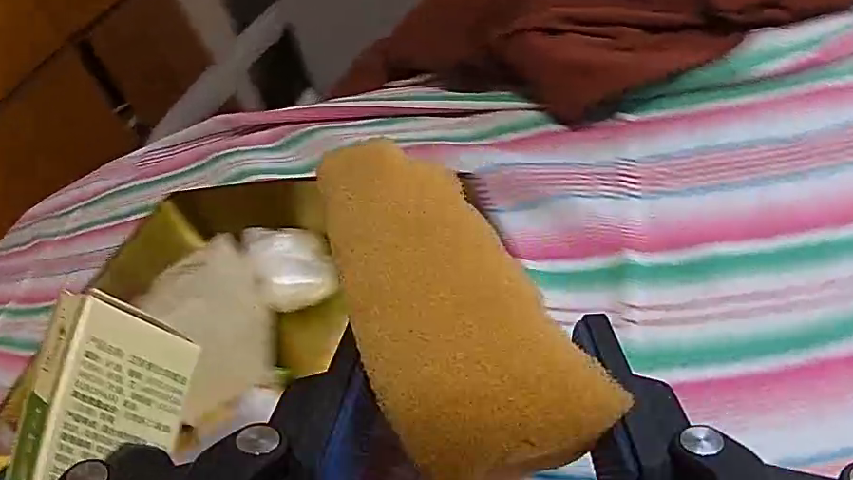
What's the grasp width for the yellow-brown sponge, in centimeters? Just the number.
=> 3.0
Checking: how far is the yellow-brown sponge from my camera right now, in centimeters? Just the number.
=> 7.9
